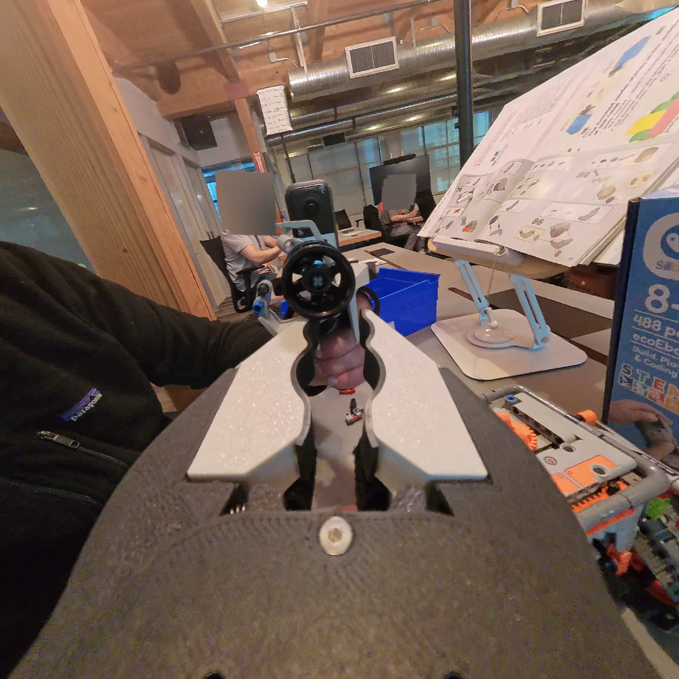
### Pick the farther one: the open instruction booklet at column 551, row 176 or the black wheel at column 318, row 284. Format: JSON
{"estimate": "open instruction booklet"}

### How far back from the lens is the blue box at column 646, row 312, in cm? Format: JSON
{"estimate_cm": 21.8}

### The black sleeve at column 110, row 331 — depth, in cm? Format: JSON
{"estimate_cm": 37.3}

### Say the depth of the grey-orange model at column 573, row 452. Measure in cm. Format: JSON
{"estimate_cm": 15.7}

